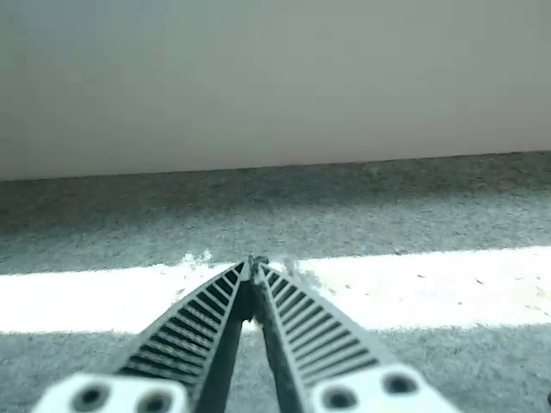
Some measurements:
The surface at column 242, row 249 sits 346 mm from the camera.
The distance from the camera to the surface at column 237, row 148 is 467 mm.
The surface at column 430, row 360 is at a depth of 245 mm.
